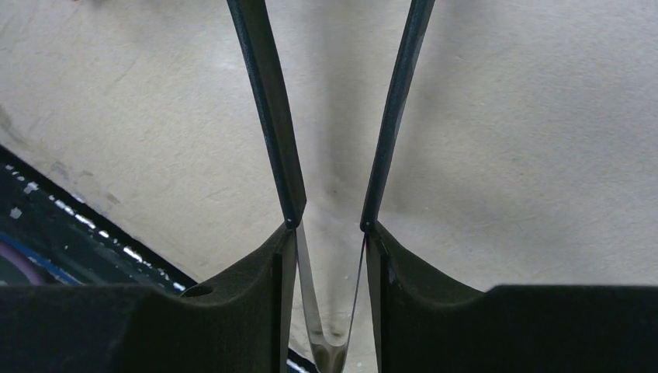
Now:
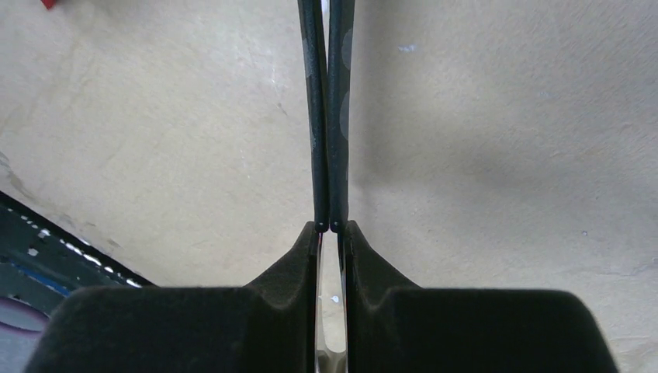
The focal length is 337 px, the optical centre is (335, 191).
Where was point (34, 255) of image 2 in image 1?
[17, 217]
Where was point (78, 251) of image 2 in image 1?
[70, 210]
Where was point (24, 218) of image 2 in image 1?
[9, 168]
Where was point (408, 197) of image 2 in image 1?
[491, 112]
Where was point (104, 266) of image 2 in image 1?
[98, 230]
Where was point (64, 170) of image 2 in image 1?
[63, 100]
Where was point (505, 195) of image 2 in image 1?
[621, 102]
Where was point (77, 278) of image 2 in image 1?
[66, 247]
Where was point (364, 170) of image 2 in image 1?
[438, 76]
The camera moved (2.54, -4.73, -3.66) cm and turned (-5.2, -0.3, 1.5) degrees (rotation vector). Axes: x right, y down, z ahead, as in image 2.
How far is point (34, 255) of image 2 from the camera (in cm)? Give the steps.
In image 1: (17, 217)
Lens distortion: small
Corrected for the turn = (17, 217) rotated by (5.2, 0.3, -1.5) degrees = (22, 195)
Parallax in y = 195 - 255 = -60 px
Pixels from centre = 195 - 191 = 4 px
Depth = (focal length * move down - pixels from centre * move ahead) / parallax = (337 * (-4.73) - 4 * (-3.66)) / (-60) = (-1594.01 - (-14.64)) / (-60) = -1579.37 / (-60) = 26.3 cm
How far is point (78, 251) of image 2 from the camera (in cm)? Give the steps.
In image 1: (70, 210)
Lens distortion: small
Corrected for the turn = (70, 210) rotated by (5.2, 0.3, -1.5) degrees = (74, 186)
Parallax in y = 186 - 251 = -65 px
Pixels from centre = 186 - 191 = -5 px
Depth = (focal length * move down - pixels from centre * move ahead) / parallax = (337 * (-4.73) - (-5) * (-3.66)) / (-65) = (-1594.01 - 18.3) / (-65) = -1612.31 / (-65) = 24.8 cm
